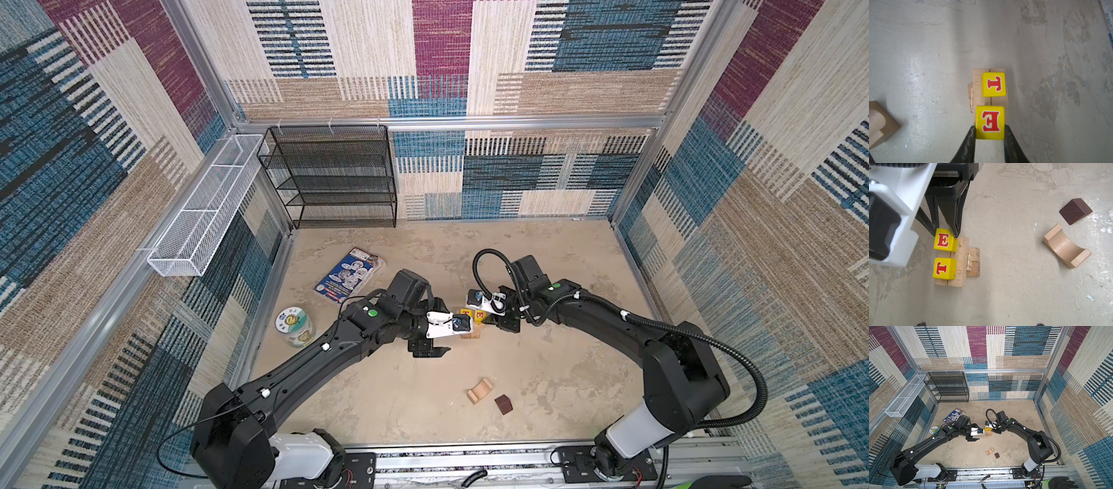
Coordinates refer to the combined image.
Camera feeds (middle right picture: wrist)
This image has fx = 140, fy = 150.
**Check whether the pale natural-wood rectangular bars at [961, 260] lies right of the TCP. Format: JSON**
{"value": false}

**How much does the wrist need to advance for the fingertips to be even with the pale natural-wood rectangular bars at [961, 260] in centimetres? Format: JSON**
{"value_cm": 12.8}

